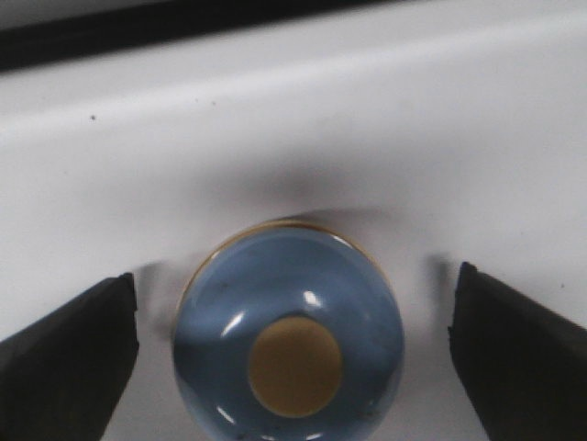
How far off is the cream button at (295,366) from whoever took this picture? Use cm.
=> That's 9.7 centimetres.
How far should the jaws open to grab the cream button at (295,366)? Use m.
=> About 0.020 metres across.
